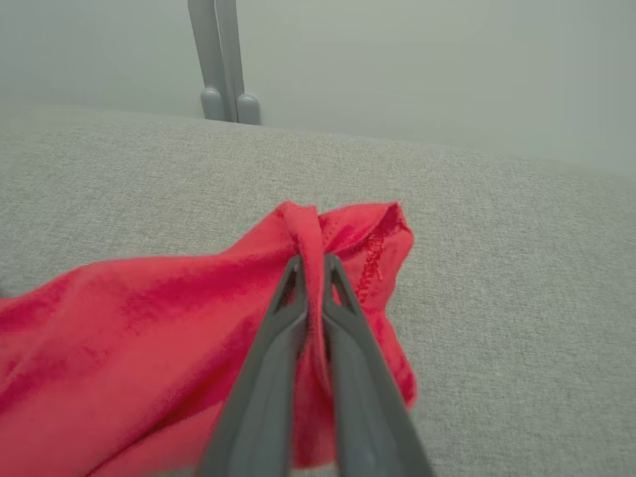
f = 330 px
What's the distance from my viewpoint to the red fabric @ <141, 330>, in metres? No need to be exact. about 0.14 m
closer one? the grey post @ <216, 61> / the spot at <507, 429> the spot at <507, 429>
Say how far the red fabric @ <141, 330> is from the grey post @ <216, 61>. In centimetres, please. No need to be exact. about 53 cm
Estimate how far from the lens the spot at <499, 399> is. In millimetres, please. about 169 mm
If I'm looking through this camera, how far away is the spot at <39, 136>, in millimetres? about 266 mm
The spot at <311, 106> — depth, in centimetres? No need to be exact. about 57 cm
